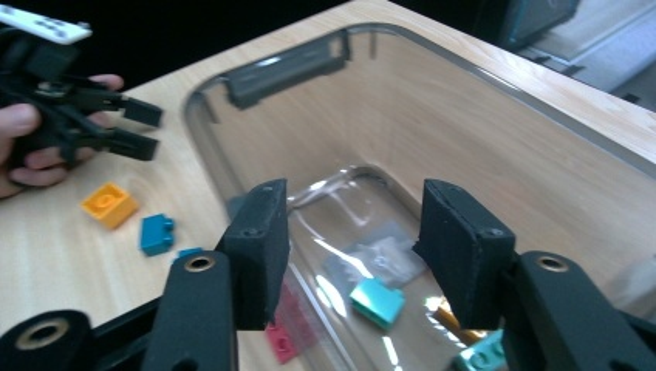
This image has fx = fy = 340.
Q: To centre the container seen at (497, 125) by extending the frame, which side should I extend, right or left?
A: right
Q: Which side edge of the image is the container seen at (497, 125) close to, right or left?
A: right
